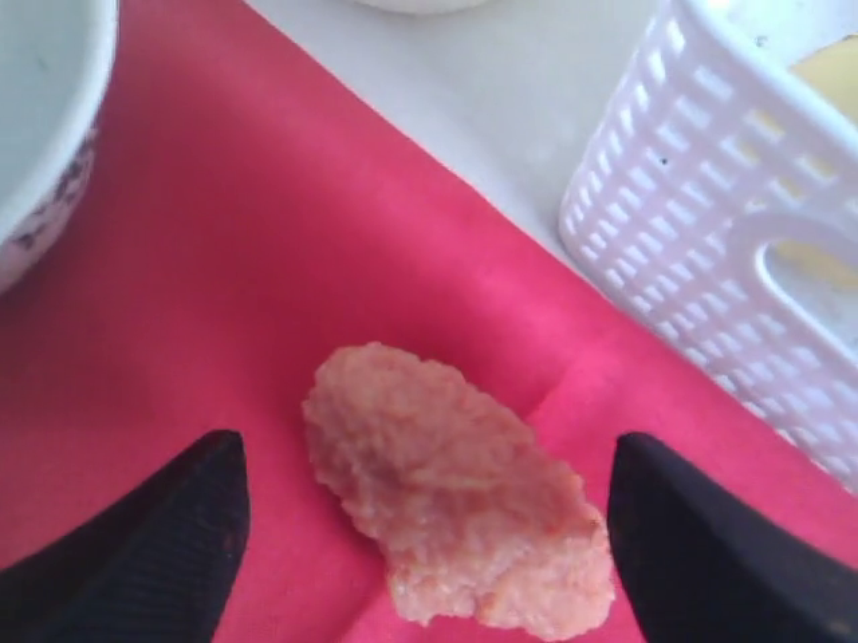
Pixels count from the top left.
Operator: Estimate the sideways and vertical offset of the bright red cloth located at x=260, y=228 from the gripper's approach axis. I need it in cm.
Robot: 4.0 cm left, 3.3 cm up
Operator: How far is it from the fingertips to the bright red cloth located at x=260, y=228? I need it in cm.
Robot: approx. 7.5 cm
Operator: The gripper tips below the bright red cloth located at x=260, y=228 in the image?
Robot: yes
